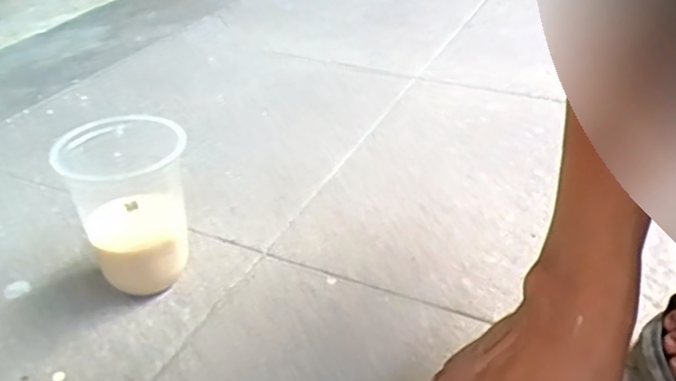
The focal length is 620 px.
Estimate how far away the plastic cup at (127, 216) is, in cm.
47.5
